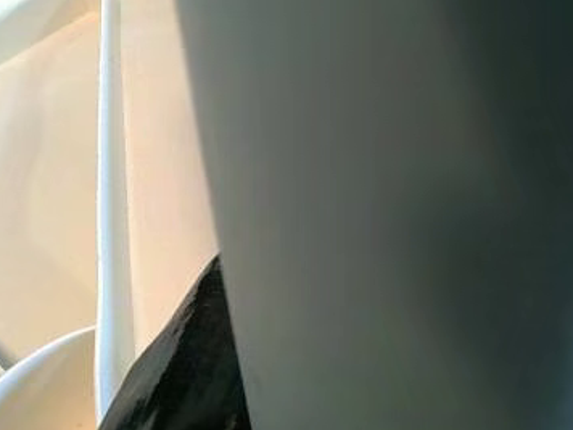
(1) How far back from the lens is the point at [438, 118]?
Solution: around 4.5 cm
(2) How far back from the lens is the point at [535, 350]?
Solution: around 4.9 cm
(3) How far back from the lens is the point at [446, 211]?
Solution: around 4.7 cm
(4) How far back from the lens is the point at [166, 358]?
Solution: around 6.7 cm
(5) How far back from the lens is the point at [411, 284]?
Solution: around 5.0 cm
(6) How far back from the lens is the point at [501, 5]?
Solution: around 4.1 cm
